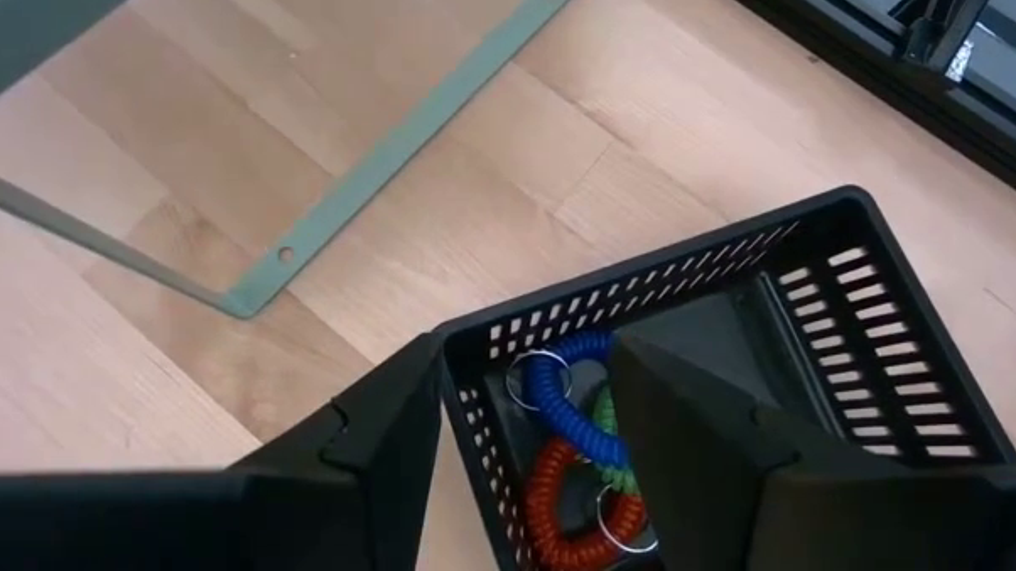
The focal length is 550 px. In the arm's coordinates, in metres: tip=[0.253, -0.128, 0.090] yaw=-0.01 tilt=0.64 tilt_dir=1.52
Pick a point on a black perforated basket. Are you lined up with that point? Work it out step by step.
Black perforated basket: pixel (821, 328)
Where the gripper would land if lowered vertically: (500, 388)
Offset right in the picture: about 0.123 m
Offset up in the picture: about 0.022 m
Picture right, in the arm's axes = (cos(yaw), sin(yaw)) = (cos(-0.01), sin(-0.01)) = (1.000, -0.010)
Picture up, in the arm's axes = (-sin(yaw), cos(yaw)) = (0.010, 1.000)
Move = offset right * picture right + offset up * picture up = 0.123 * (1.000, -0.010) + 0.022 * (0.010, 1.000) = (0.123, 0.021) m
New position = tip + move = (0.253, -0.128) + (0.123, 0.021) = (0.376, -0.107) m
Length of the move = sqrt(0.123^2 + 0.021^2) = 0.125 m
Lined up (within 0.02 m)? 0.125 >= 0.02, so no
